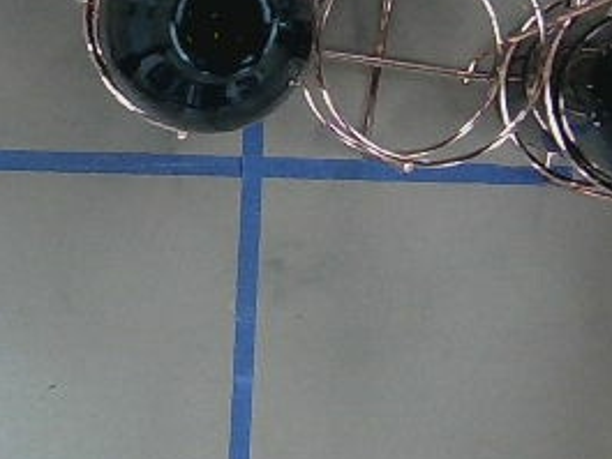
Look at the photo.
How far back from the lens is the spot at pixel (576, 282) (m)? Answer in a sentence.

The range from the camera to the spot at pixel (576, 282) is 0.533 m.

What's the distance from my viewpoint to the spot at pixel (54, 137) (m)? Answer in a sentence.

From the viewpoint of this photo, the spot at pixel (54, 137) is 0.496 m away.

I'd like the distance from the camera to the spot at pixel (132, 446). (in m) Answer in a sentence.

The distance from the camera to the spot at pixel (132, 446) is 0.518 m.

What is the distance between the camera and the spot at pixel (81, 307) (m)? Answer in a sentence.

The camera sees the spot at pixel (81, 307) at a depth of 0.507 m.

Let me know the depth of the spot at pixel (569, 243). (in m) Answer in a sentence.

Looking through the camera, the spot at pixel (569, 243) is about 0.530 m away.

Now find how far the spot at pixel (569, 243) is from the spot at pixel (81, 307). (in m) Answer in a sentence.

Going straight from the spot at pixel (81, 307) to the spot at pixel (569, 243) covers 0.236 m.

